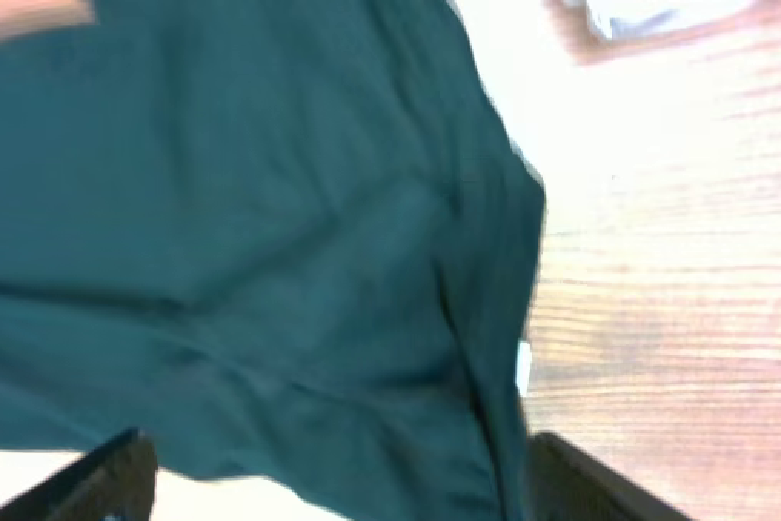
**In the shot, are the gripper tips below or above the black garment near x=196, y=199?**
In the shot, the gripper tips are below the black garment near x=196, y=199.

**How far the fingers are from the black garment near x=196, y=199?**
251 millimeters in a straight line.

